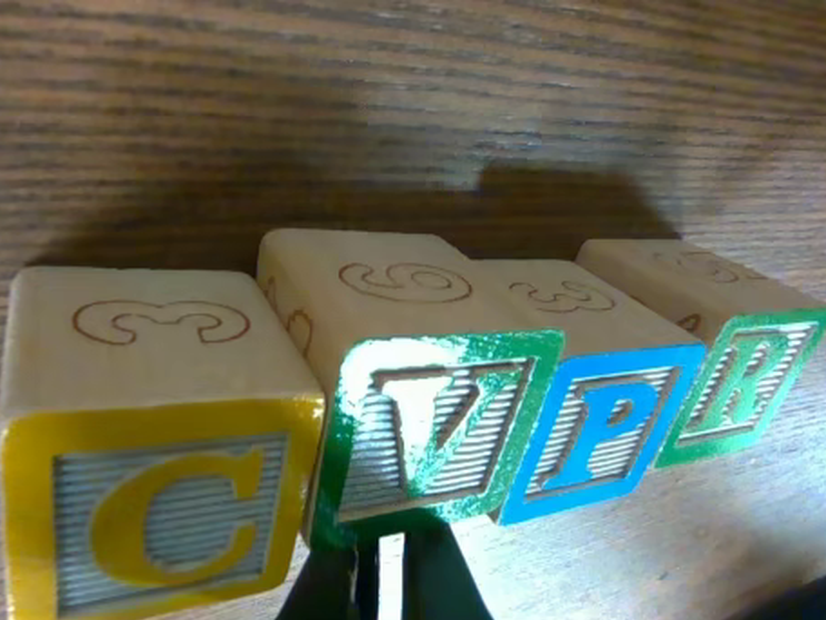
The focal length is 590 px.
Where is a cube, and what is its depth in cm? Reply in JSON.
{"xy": [160, 406], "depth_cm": 5.4}
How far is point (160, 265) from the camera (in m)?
0.078
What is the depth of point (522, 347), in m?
0.069
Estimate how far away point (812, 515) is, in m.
0.247
